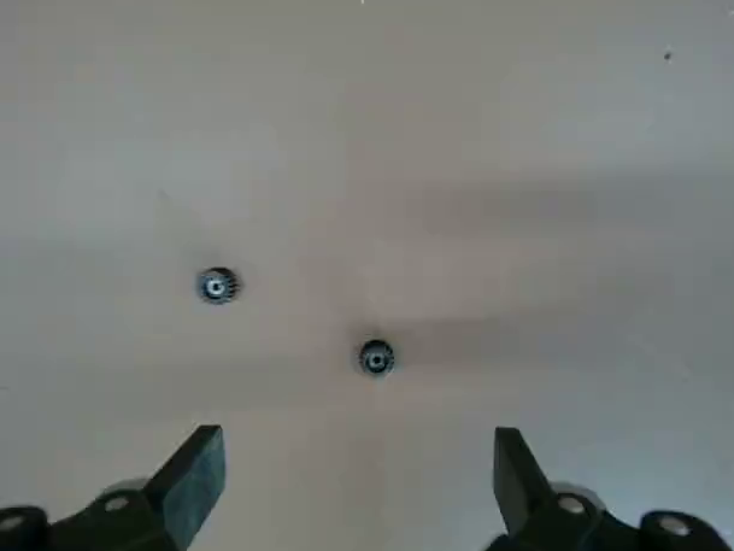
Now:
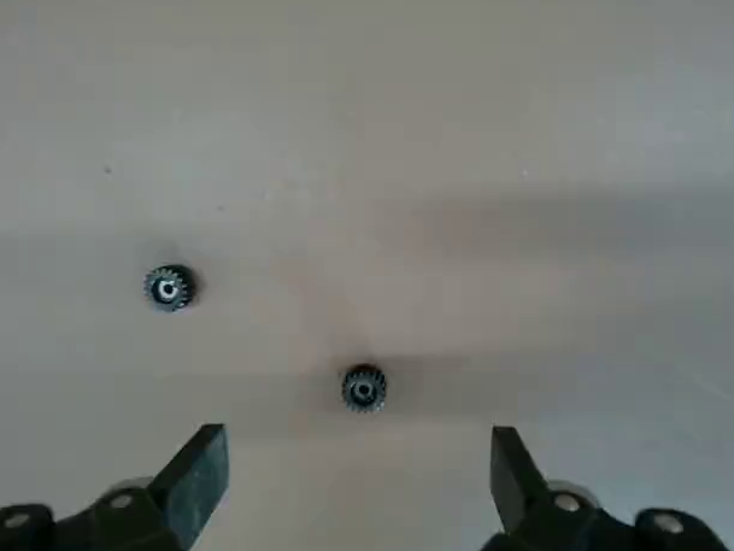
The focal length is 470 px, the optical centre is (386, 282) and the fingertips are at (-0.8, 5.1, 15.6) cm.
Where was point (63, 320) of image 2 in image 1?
[126, 316]
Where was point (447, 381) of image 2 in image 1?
[444, 348]
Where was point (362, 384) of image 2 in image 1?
[375, 355]
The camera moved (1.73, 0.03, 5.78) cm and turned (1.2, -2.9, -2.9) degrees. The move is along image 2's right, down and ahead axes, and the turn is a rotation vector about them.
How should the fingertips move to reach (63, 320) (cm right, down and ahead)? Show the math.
In image 1: (126, 316)
Lens distortion: small
With the camera's turn undone = (126, 316) rotated by (-1.2, 2.9, 2.9) degrees = (154, 313)
Disparity in x = 154 - 63 = 91 px
Pixels from centre = 154 - 386 = -232 px
Depth = (focal length * move right - pixels from centre * move ahead) / disparity = (470 * 1.73 - (-232) * 5.78) / 91 = (813.1 - (-1340.96)) / 91 = 2154.06 / 91 = 23.7 cm
Right of the camera: about -16.6 cm
Down from the camera: about 1.9 cm
Offset = (right, down, depth) - fingertips = (-16.6, 1.9, 23.7) - (-0.8, 5.1, 15.6) = (-15.8, -3.2, 8.1) cm
Between the fingers? no
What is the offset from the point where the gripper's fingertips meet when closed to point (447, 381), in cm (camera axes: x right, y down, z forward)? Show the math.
In image 1: (444, 348)
Lens distortion: small
With the camera's turn undone = (444, 348) rotated by (-1.2, 2.9, 2.9) degrees = (465, 362)
Disparity in y = 362 - 381 = -19 px
Pixels from centre = 362 - 282 = 80 px
Depth = (focal length * move down - pixels from centre * move ahead) / disparity = (470 * 0.03 - 80 * 5.78) / (-19) = (14.1 - 462.4) / (-19) = -448.3 / (-19) = 23.6 cm
Right of the camera = (x - centre x) * depth / focal length = (447 - 386) * 23.6 / 470 = 3.1 cm
Down from the camera = (y - centre y) * depth / focal length = (381 - 282) * 23.6 / 470 = 5.0 cm
Offset = (right, down, depth) - fingertips = (3.1, 5.0, 23.6) - (-0.8, 5.1, 15.6) = (3.9, -0.1, 8.0) cm
Between the fingers? no
